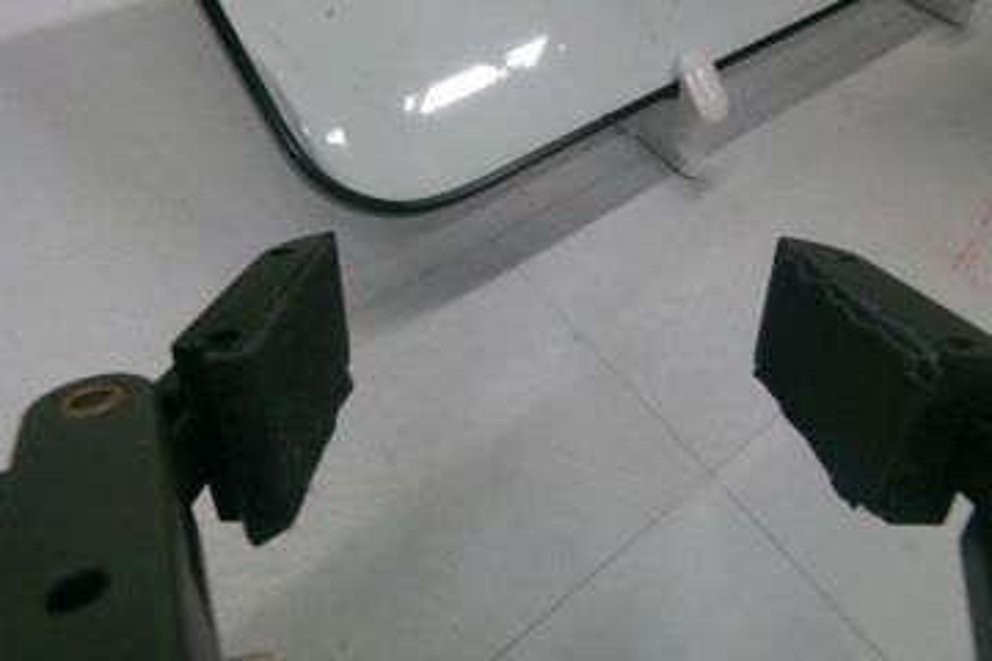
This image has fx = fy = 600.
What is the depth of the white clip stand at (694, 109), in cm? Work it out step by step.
True size: about 3.0 cm
Edges: (657, 152), (720, 80)
Apparent size = sqrt((720 - 657)^2 + (152 - 80)^2) = 96 px
Depth = focal length * true size / apparent size = 600 * 3.0 / 96 = 18.8 cm
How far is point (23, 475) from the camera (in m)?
0.061
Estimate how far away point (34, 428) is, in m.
0.067
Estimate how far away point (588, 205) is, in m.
0.194
